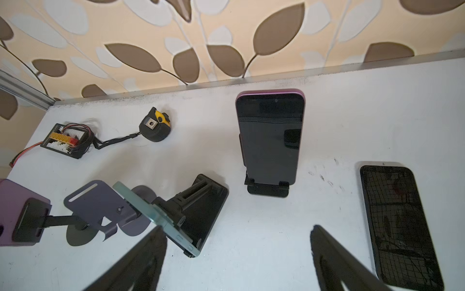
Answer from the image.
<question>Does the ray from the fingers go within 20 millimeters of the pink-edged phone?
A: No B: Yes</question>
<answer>A</answer>
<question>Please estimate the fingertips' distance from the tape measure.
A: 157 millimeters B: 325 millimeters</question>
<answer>B</answer>
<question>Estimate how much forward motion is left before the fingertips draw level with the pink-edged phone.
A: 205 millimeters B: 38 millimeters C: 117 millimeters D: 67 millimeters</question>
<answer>C</answer>
